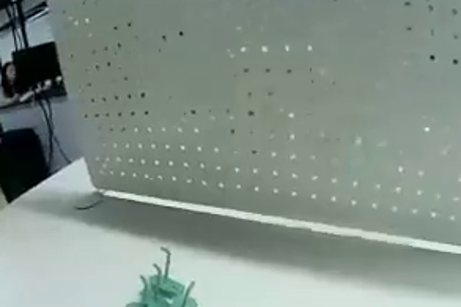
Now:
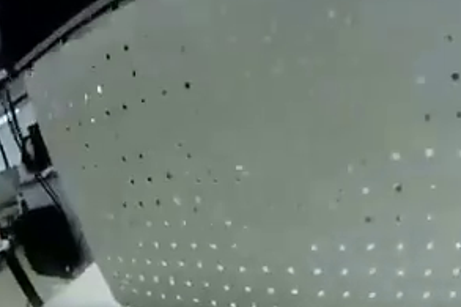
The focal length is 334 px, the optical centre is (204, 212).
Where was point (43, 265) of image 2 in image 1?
[12, 187]
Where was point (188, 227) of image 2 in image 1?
[162, 115]
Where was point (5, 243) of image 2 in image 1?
out of view
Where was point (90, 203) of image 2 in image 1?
[86, 98]
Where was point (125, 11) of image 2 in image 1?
out of view
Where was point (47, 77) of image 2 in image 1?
out of view
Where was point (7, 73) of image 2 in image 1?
out of view
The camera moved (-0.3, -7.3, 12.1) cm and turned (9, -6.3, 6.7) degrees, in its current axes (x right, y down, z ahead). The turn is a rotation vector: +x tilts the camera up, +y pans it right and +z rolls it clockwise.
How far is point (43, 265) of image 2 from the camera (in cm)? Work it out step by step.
In image 1: (12, 187)
Lens distortion: too large to triangulate
Depth ≈ 249.2 cm
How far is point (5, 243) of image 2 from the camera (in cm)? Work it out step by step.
In image 1: out of view, so can't triangulate
Depth ≈ 63.2 cm
